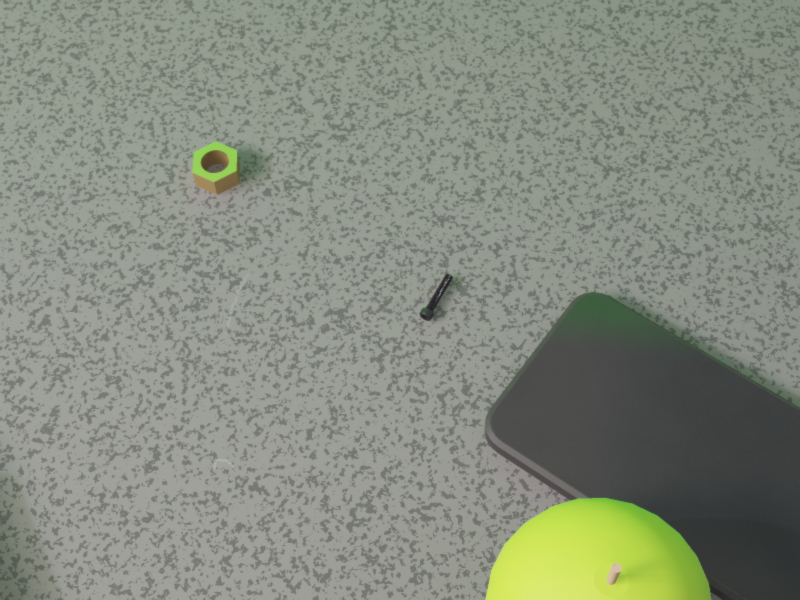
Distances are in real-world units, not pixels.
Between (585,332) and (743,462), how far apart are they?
0.066 metres

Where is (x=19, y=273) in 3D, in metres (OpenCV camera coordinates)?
(-0.136, -0.009, 0.437)

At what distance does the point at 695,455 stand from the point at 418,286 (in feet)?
0.364

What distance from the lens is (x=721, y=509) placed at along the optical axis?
1.243ft

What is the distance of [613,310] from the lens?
415mm

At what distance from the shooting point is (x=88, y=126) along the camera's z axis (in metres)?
0.470

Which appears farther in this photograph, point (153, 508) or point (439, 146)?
point (439, 146)

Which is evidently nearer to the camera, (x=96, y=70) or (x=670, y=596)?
(x=670, y=596)

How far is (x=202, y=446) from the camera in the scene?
0.402 m

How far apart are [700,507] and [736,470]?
1.8 cm

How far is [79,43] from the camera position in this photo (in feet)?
1.611

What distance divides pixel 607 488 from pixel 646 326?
60 mm

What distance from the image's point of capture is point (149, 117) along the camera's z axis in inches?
18.56

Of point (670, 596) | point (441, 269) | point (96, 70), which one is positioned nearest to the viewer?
point (670, 596)

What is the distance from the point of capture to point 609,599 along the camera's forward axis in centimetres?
31.5

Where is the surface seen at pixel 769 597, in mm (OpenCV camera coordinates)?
(110, 89, 365)

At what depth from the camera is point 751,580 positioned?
1.206 ft

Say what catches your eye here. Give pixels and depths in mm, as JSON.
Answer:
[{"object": "nut", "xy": [213, 158], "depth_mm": 456}]
